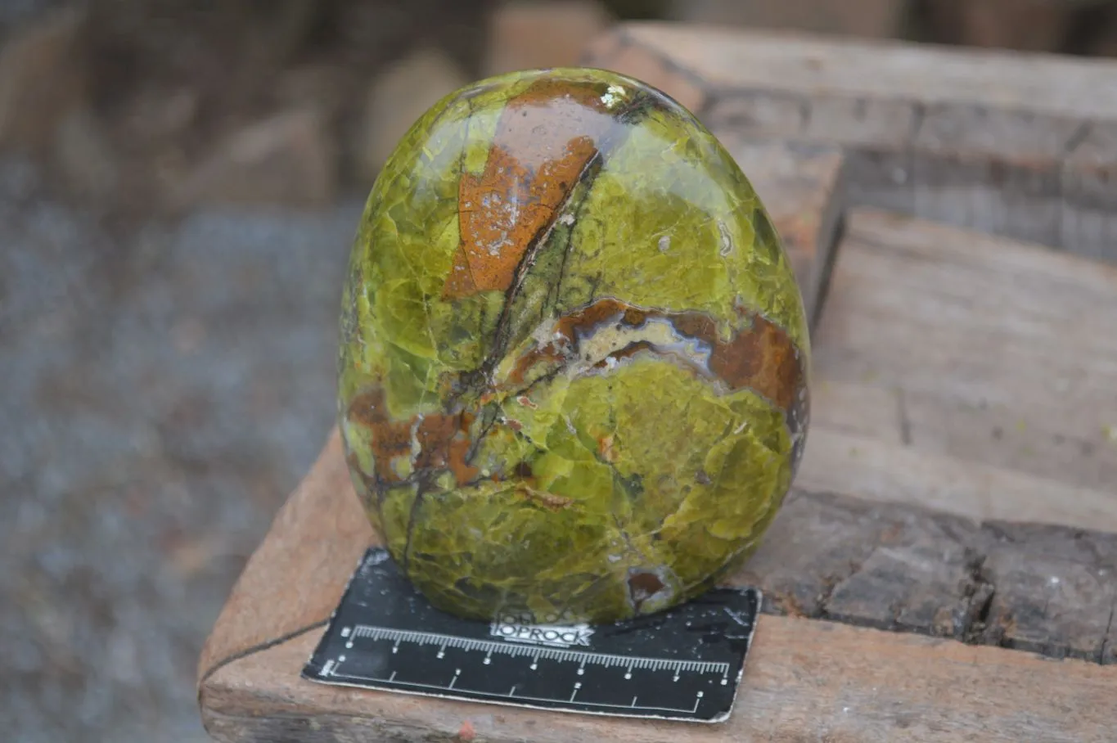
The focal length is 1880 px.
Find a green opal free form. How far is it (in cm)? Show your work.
Location: (566, 351)
Edge pixels: (553, 69), (584, 619)
Apparent span = √((584 − 553)² + (619 − 69)²) = 551 px
Actual span ≈ 11.1 cm
Distance from the camera = focal length × actual span / apparent span = 1880 × 11.1 / 551 = 37.9 cm
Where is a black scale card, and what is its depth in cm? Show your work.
Location: (538, 656)
Edge pixels: (323, 639), (742, 666)
Apparent span = √((742 − 323)² + (666 − 639)²) = 420 px
Actual span ≈ 8.9 cm
Distance from the camera = focal length × actual span / apparent span = 1880 × 8.9 / 420 = 39.8 cm
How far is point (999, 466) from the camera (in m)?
0.468
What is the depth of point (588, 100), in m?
0.377
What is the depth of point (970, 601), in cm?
41.2
